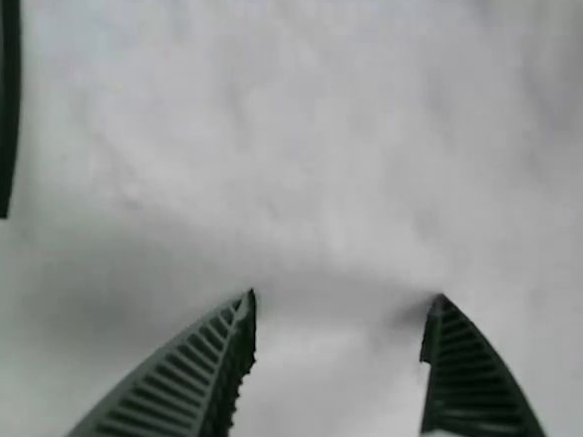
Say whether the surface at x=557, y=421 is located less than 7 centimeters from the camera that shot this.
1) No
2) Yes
1
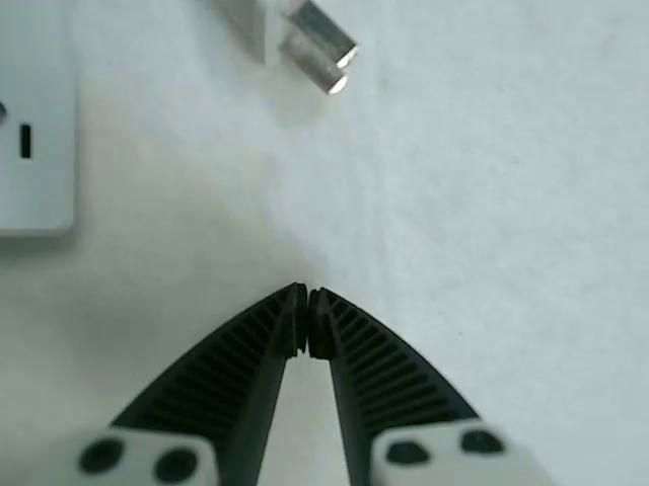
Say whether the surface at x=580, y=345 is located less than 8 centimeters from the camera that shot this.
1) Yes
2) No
2
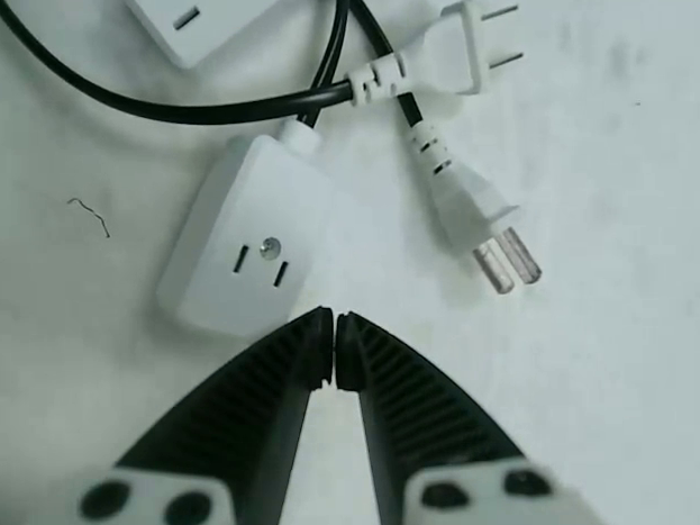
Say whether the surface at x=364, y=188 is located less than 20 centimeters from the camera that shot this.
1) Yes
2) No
1
